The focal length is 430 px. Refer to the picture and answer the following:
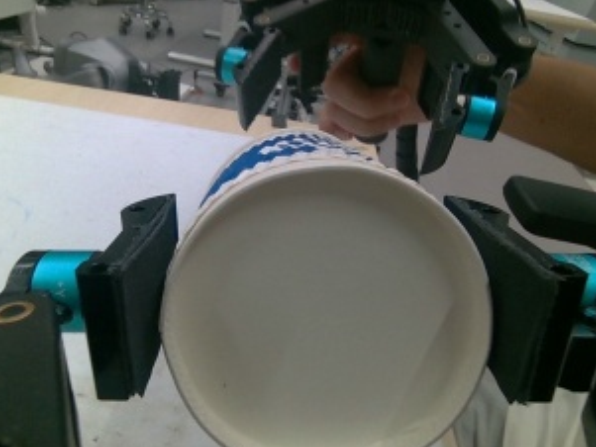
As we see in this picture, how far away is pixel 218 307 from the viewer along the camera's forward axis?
7.8cm

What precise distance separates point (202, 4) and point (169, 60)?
189.2cm

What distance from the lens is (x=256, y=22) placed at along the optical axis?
0.606 ft

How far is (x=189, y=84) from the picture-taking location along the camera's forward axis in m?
2.257

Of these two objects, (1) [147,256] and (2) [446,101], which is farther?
(2) [446,101]

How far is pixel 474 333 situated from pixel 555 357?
0.013m

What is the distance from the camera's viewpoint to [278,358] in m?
0.080

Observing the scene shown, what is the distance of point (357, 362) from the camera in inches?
3.22

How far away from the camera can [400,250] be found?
80 mm

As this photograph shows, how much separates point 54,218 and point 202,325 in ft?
1.009

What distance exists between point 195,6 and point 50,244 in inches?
166.38

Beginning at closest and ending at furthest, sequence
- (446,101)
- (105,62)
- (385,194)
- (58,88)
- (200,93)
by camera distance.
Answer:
1. (385,194)
2. (446,101)
3. (58,88)
4. (105,62)
5. (200,93)

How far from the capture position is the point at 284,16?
183mm

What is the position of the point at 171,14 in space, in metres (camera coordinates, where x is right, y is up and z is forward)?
(-1.075, 1.769, 3.547)

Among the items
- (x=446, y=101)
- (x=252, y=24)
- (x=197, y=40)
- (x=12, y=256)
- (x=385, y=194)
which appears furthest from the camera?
(x=197, y=40)

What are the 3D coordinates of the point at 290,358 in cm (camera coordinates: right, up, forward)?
(-0.2, -2.5, 8.0)

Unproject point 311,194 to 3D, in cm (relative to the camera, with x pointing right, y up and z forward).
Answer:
(0.2, 0.5, 7.6)

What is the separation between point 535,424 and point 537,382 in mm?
328

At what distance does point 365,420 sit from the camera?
0.085 metres

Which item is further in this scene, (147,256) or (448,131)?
(448,131)

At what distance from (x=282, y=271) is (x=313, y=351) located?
0.053 feet

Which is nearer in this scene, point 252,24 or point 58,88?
point 252,24

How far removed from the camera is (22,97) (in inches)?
20.21
